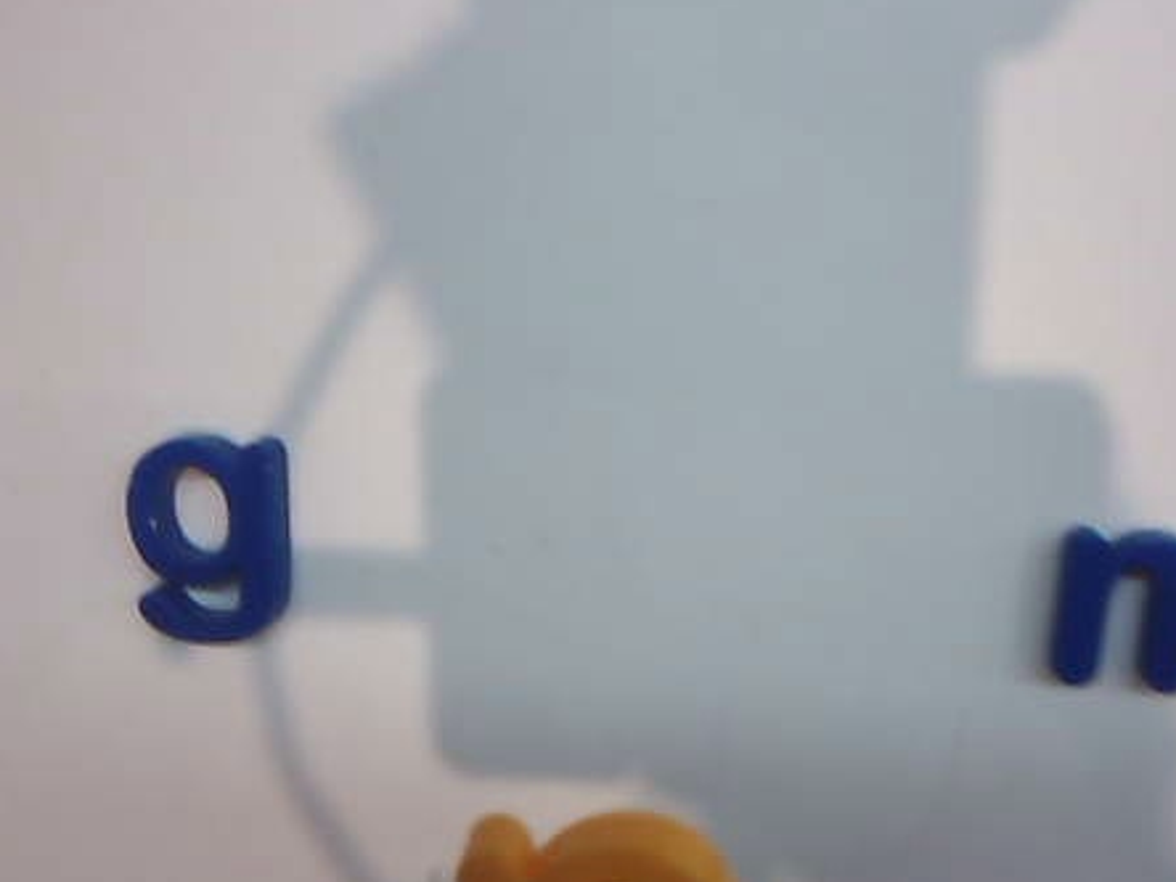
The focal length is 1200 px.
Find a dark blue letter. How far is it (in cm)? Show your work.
Pixel: (252, 560)
Edge pixels: (204, 434), (214, 641)
Size in pixels = sqrt((214 - 204)^2 + (641 - 434)^2) = 207 px
Actual size: about 3.2 cm
Distance from the camera = focal length * actual size / size in pixels = 1200 * 3.2 / 207 = 18.6 cm
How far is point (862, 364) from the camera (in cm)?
17.5
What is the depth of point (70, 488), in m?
0.186
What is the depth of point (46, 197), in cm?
17.6
